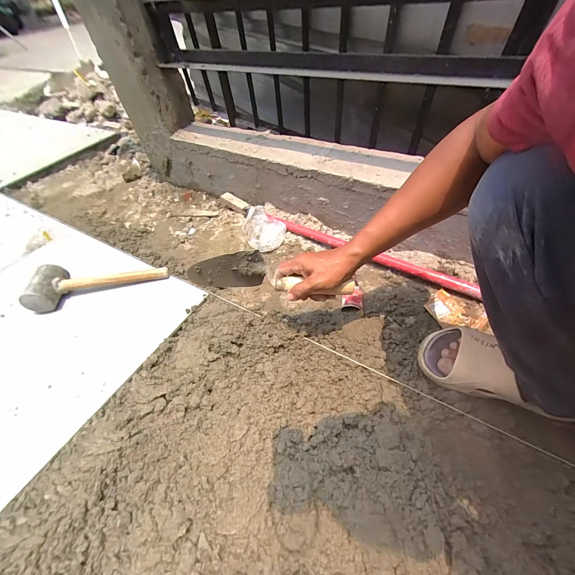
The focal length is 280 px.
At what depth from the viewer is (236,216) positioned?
81.8 centimetres

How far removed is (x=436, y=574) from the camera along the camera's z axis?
32.4 cm

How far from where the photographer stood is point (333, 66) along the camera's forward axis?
51.9 cm

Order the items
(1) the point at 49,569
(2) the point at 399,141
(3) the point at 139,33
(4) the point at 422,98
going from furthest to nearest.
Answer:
(2) the point at 399,141, (4) the point at 422,98, (3) the point at 139,33, (1) the point at 49,569

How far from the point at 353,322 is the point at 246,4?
62.9cm

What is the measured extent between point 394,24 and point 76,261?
3.364 feet

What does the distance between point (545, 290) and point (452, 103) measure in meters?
0.88

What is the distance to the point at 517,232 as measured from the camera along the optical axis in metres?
0.24

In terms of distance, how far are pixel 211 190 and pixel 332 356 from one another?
0.65 metres

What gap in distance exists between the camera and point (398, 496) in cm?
35.5

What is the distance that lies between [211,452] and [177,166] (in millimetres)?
801

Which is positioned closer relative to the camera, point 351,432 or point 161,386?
point 351,432

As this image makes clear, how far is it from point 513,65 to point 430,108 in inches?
21.09

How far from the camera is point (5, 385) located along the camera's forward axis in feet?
1.74

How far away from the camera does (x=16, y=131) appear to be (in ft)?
3.83

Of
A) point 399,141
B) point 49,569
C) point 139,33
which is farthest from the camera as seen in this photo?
point 399,141

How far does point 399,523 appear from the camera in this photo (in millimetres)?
351

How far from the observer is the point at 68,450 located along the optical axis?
43.9cm

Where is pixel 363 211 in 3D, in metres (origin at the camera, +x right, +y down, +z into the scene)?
(0.182, -0.182, 0.661)

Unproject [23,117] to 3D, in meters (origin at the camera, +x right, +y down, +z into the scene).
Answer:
(-1.172, -0.755, 1.231)

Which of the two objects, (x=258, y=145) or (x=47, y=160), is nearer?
(x=258, y=145)

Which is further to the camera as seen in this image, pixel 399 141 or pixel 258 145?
pixel 399 141

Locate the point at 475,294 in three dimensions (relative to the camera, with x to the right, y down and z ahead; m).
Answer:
(0.398, 0.015, 0.588)
